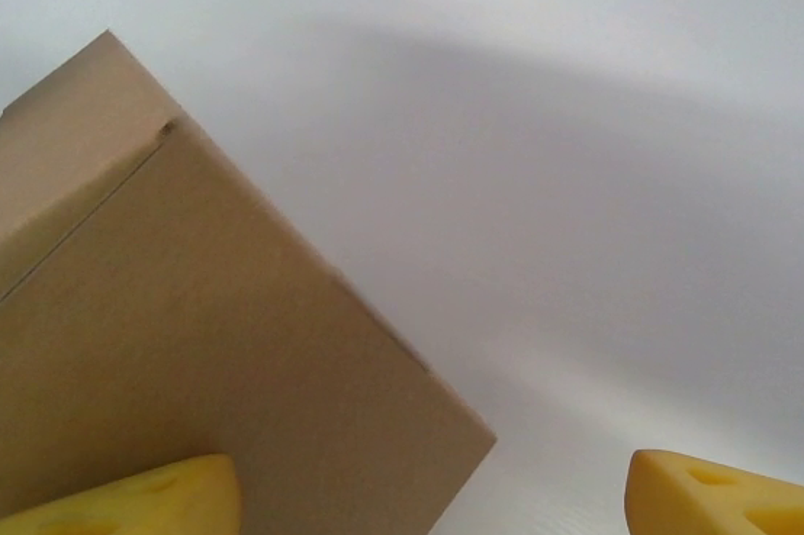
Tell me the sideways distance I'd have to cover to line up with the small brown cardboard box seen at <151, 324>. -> Left: 3.9 cm.
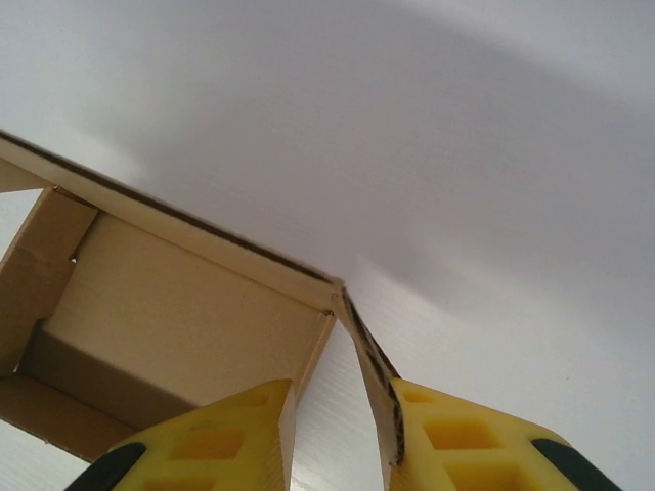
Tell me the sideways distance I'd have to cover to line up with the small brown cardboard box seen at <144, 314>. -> Left: 10.5 cm.
